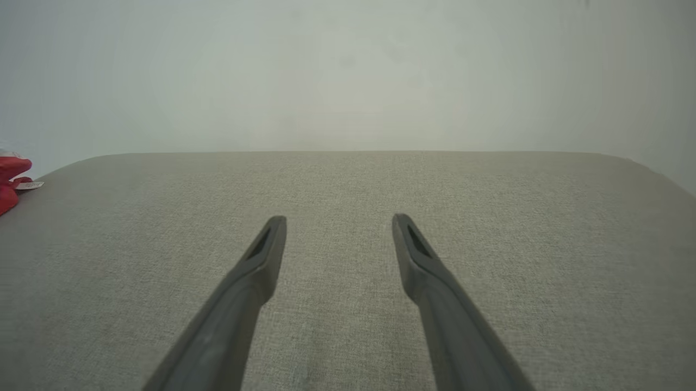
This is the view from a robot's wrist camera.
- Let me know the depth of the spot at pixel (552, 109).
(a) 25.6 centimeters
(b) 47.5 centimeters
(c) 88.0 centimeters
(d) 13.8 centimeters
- b
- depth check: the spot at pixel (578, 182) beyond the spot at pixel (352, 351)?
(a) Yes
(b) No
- a
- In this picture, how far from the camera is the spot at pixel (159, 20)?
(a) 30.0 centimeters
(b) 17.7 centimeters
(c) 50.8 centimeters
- c
